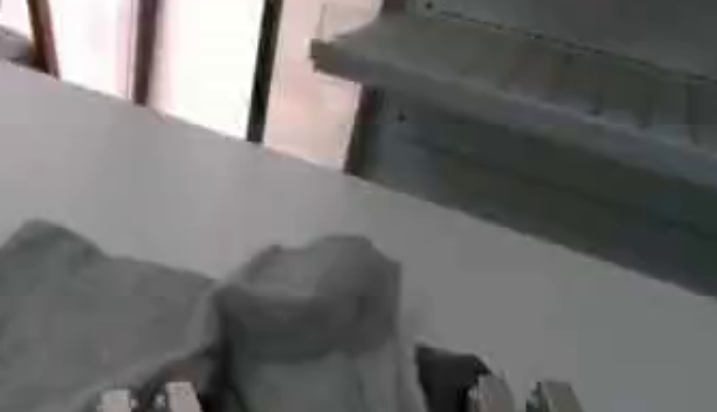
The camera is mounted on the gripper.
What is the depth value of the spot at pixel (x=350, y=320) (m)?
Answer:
Maybe 0.24 metres.
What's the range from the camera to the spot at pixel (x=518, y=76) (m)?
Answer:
That's 0.90 metres.
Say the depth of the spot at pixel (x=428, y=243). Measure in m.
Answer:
Somewhere near 0.31 metres.
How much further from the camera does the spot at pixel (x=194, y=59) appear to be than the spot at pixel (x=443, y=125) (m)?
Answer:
0.45 metres more distance.
